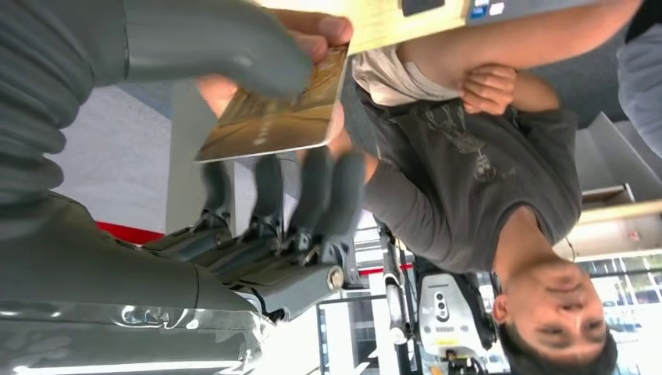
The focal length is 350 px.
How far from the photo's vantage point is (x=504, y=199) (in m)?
0.601

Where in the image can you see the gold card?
(273, 108)

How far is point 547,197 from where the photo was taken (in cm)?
61.1

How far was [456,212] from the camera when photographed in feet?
2.003

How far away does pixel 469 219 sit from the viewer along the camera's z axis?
1.999 feet
